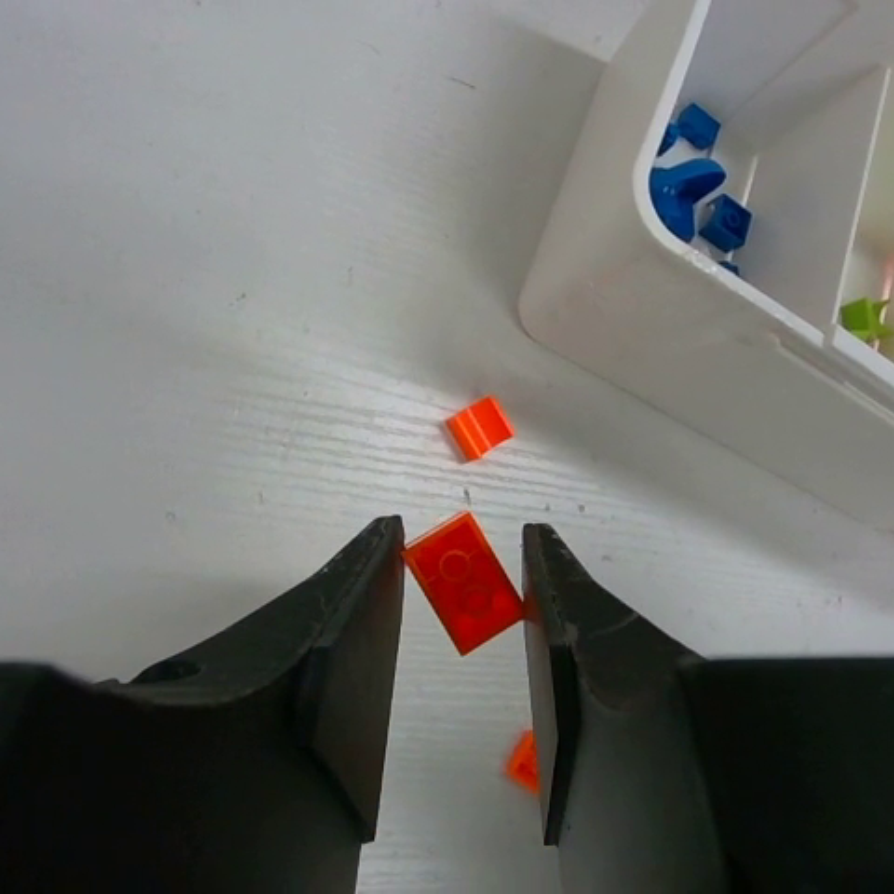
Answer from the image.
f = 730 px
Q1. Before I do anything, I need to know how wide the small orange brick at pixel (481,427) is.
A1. 1.8 cm

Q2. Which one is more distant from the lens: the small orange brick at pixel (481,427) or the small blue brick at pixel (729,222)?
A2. the small blue brick

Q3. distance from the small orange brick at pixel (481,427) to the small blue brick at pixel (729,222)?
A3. 13.3 cm

